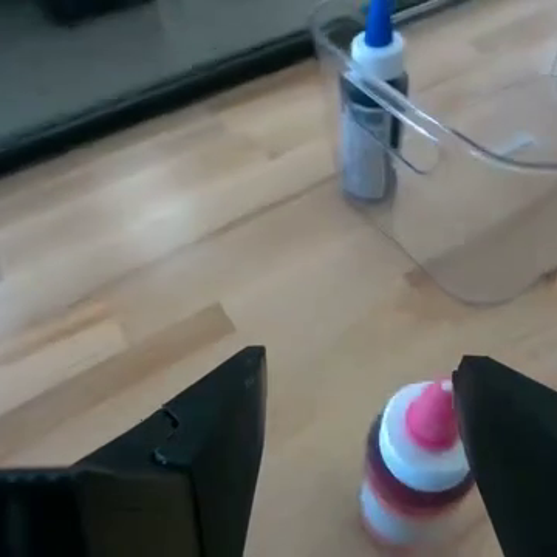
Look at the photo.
Moving straight along its axis, the tool tip reaches the level of the blue-capped bottle @ x=370, y=93 after 149 mm.
In the wrist camera frame, the gripper points at the blue-capped bottle @ x=370, y=93 by going up.
The lateral shift required before the jaws line up with the blue-capped bottle @ x=370, y=93 is 13 mm right.
